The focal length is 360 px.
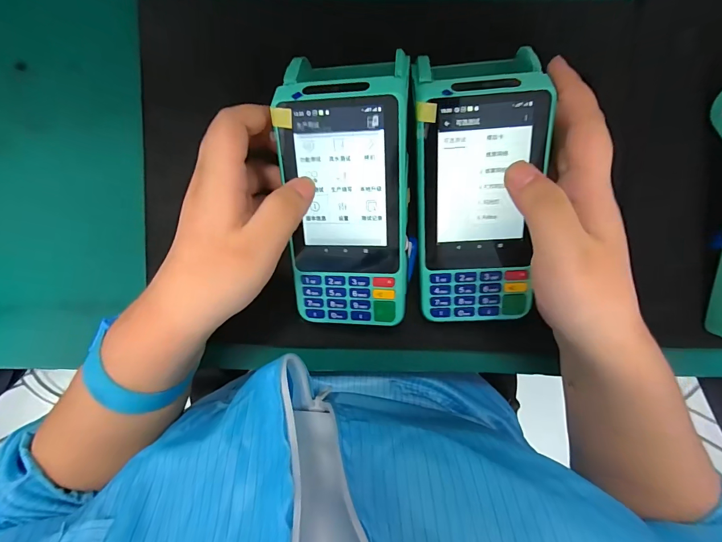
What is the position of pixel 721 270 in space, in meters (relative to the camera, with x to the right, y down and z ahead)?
(0.248, -0.001, 0.250)

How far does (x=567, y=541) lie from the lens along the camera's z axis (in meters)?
0.15

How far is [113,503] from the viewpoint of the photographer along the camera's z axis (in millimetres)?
180

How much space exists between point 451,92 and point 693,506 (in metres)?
0.29

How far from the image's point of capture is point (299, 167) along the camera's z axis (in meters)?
0.21

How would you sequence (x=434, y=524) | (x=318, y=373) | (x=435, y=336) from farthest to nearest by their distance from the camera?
1. (x=318, y=373)
2. (x=435, y=336)
3. (x=434, y=524)

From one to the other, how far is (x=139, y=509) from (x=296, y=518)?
0.09 m

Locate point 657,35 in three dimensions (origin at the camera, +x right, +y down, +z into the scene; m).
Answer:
(0.206, -0.164, 0.253)

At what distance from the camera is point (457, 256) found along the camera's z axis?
23.1 centimetres

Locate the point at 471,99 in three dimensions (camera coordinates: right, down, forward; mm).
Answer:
(60, -93, 198)

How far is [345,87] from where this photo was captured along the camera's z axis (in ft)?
0.64

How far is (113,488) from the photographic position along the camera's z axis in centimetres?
19.0

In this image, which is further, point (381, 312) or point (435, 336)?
point (435, 336)

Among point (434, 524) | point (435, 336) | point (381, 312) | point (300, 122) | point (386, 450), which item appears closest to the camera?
point (434, 524)

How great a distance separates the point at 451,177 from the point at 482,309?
90 millimetres

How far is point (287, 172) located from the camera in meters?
0.21

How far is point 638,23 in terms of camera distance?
0.25 meters

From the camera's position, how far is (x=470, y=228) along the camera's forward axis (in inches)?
8.84

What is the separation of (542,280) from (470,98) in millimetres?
105

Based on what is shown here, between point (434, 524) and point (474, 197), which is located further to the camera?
point (474, 197)

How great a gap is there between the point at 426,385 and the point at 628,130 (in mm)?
253

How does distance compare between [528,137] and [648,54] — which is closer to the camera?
[528,137]

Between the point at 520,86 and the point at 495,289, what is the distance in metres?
0.12
